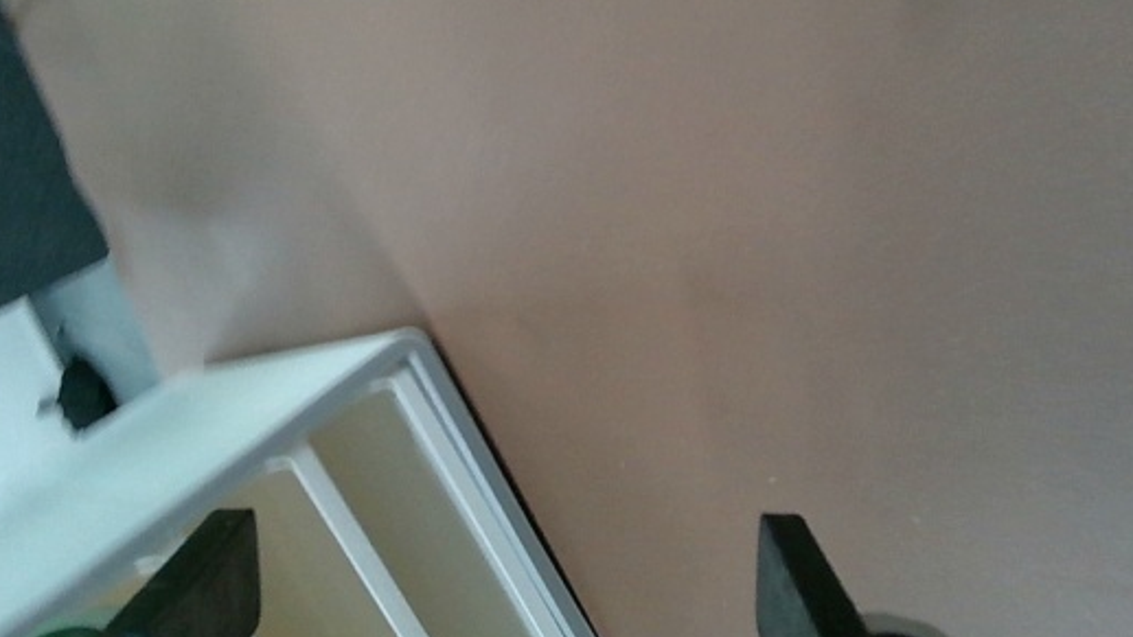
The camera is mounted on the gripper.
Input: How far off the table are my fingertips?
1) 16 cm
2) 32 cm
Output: 1) 16 cm
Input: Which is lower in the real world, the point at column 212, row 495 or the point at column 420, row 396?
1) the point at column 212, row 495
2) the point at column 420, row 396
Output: 2) the point at column 420, row 396
